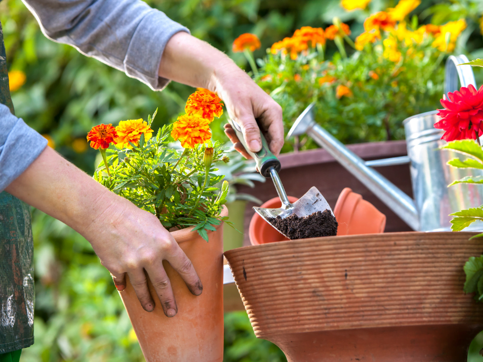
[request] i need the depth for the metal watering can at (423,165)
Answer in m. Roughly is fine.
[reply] About 1.5 m.
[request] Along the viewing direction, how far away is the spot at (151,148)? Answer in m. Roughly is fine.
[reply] I'd estimate 1.2 m.
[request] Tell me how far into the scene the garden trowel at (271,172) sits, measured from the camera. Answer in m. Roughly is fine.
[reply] About 1.3 m.
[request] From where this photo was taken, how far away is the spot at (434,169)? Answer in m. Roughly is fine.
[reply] The spot at (434,169) sits about 1.5 m away.
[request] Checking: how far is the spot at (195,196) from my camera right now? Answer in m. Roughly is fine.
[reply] The camera is 1.2 m from the spot at (195,196).
